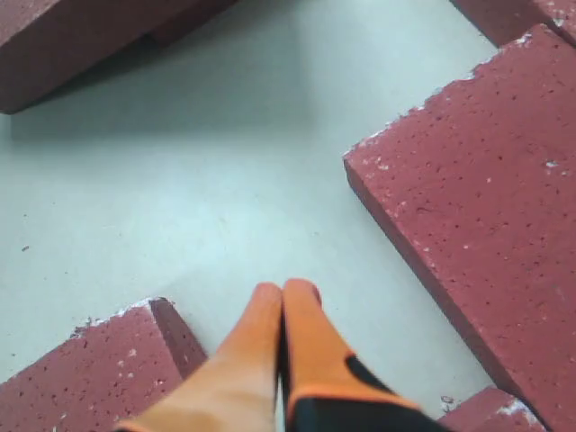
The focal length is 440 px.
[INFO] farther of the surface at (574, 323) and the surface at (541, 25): surface at (541, 25)
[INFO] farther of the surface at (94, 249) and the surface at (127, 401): surface at (94, 249)
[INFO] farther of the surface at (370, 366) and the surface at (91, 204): surface at (91, 204)
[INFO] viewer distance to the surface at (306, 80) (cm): 29.2
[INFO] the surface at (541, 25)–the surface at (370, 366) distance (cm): 19.2
